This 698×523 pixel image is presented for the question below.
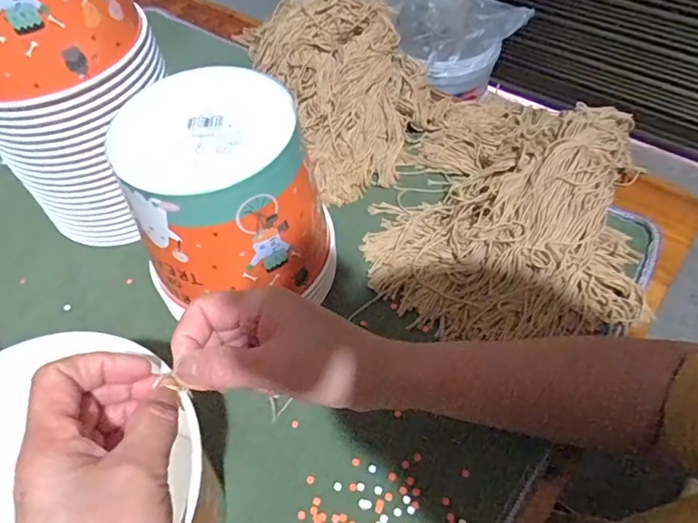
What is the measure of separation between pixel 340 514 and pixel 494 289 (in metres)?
0.213

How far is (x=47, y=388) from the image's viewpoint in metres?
0.215

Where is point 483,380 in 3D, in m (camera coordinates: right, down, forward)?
(0.085, 0.076, 0.323)

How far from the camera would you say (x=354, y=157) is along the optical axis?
20.82 inches

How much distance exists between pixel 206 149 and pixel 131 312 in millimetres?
195

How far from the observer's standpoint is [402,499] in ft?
1.171

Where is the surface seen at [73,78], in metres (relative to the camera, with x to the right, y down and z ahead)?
(-0.205, -0.136, 0.370)

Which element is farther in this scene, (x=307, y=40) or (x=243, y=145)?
(x=307, y=40)

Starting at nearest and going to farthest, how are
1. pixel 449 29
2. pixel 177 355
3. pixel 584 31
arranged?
pixel 177 355 < pixel 449 29 < pixel 584 31

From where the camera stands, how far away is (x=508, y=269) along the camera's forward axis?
1.407 ft

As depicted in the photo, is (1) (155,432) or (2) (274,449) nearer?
(1) (155,432)

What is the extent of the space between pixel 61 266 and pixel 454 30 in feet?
3.539

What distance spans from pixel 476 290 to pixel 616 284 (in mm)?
114

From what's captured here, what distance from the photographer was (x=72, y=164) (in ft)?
1.470

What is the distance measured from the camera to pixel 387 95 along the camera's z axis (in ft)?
1.751

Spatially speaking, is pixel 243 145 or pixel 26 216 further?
pixel 26 216

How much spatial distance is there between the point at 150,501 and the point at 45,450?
0.047 metres

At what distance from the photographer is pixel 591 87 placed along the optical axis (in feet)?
5.280

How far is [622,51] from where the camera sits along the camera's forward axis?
1.448 meters

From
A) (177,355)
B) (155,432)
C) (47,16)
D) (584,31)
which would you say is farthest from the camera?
(584,31)

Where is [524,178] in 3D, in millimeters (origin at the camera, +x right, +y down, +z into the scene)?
(153, -72, 446)

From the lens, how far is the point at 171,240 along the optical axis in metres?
0.343

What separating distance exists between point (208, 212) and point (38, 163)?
0.229 m
